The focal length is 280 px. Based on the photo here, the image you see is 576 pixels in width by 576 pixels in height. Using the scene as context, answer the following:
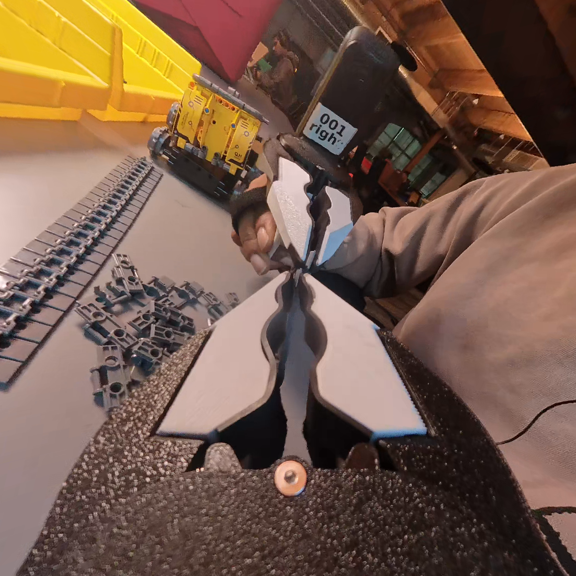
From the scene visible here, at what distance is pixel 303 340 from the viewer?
286 mm

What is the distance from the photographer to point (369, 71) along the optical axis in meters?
0.204

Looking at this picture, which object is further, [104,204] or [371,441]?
[104,204]

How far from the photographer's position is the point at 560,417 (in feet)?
0.567

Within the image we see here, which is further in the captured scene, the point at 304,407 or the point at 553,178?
the point at 553,178

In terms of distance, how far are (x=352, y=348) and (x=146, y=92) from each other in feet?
1.434

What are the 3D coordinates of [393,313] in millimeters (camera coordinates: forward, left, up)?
(2793, -1093, -283)

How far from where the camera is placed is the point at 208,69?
84.2 centimetres

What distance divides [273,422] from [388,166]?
14.276 feet

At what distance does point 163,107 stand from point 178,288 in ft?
1.106

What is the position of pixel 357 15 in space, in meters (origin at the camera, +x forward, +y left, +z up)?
(4.884, -1.179, 4.524)

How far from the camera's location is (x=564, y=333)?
0.192 meters

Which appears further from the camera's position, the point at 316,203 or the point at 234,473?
the point at 316,203

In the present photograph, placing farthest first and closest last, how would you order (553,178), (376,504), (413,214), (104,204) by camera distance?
(413,214)
(553,178)
(104,204)
(376,504)

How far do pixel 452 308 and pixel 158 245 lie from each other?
0.293 metres

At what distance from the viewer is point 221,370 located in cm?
7.9

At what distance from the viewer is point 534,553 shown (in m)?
0.042

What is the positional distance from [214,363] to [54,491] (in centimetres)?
9.9

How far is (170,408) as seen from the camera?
68 millimetres

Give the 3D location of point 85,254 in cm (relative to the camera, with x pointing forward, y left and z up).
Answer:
(20.3, 14.2, 2.2)

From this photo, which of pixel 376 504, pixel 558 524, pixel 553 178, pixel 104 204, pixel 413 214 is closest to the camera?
pixel 376 504

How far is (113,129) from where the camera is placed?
14.38 inches

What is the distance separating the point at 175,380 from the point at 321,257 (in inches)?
4.07
